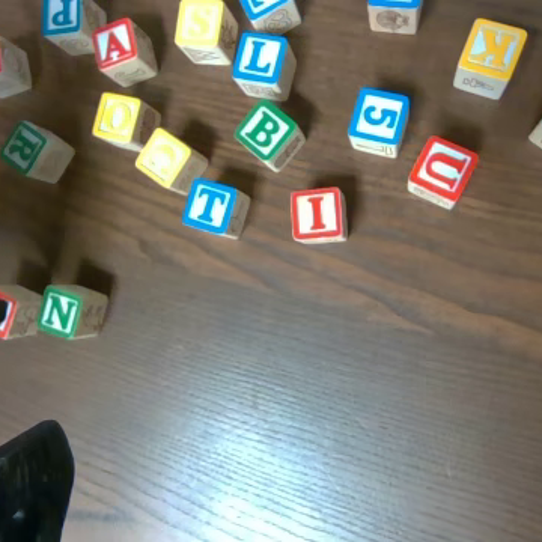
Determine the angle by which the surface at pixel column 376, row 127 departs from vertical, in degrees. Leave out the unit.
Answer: 88
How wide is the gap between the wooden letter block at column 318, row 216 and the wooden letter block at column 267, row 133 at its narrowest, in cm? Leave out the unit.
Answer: 2.4
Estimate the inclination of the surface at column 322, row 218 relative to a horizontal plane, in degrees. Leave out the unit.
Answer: 1
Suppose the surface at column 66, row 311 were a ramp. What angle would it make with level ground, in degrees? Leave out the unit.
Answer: 2
